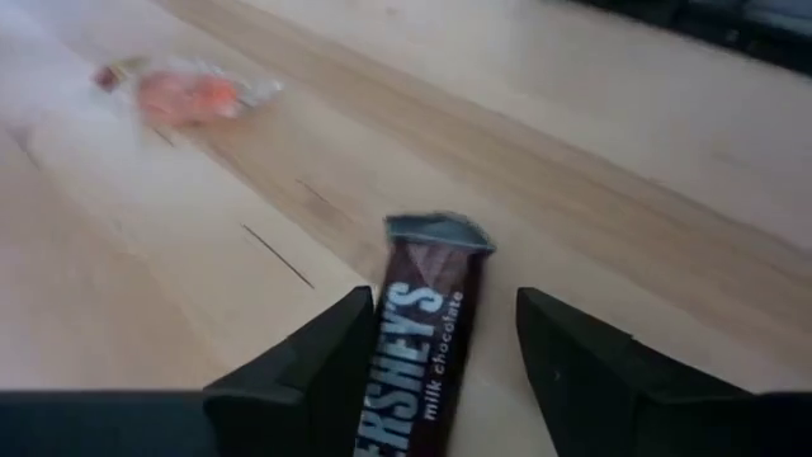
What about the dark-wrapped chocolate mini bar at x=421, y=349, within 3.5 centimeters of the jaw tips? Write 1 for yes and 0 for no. 1
